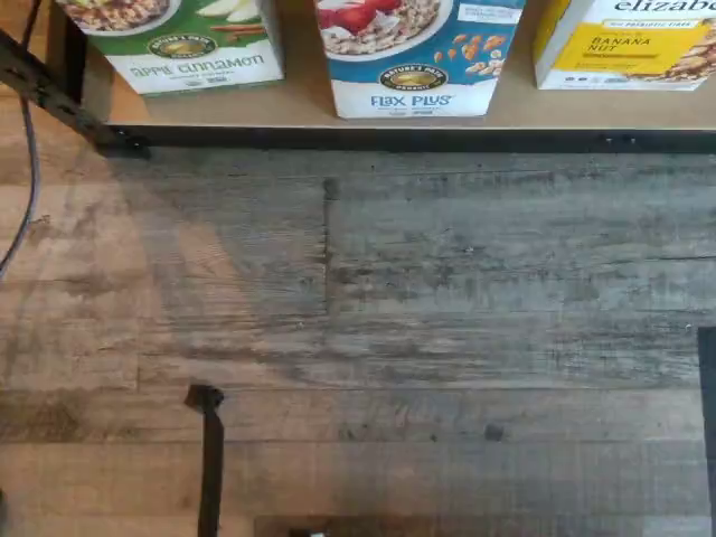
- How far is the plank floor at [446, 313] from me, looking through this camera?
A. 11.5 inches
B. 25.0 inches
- B
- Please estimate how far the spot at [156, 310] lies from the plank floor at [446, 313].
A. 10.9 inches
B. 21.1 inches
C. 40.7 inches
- A
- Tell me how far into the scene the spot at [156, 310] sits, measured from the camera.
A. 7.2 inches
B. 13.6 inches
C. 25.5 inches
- C
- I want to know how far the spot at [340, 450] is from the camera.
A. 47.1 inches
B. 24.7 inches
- B
